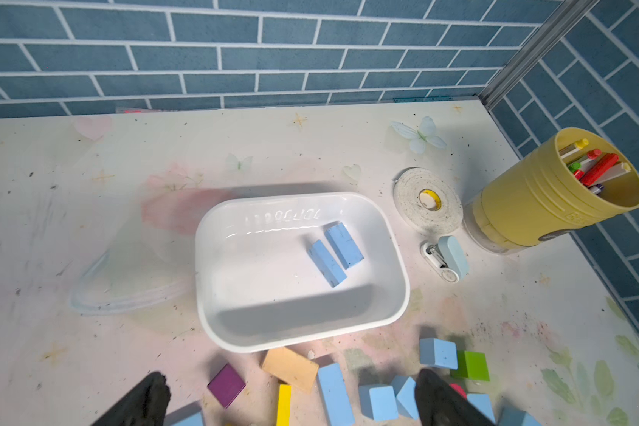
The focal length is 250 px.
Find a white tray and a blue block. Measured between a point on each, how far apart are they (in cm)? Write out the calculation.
White tray: at (269, 303), depth ≈ 33.2 cm
Blue block: at (324, 261), depth ≈ 34.3 cm
Difference across the image ≈ 8.9 cm
Depth difference = 34.3 - 33.2 = 1.1 cm
Straight-line distance = sqrt(difference across the image^2 + depth difference^2) = sqrt(8.9^2 + 1.1^2) = 9.0 cm
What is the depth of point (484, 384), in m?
0.341
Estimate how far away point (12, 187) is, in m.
0.340
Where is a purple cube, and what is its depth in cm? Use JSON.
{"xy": [226, 385], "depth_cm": 26.6}
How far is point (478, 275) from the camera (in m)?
0.408
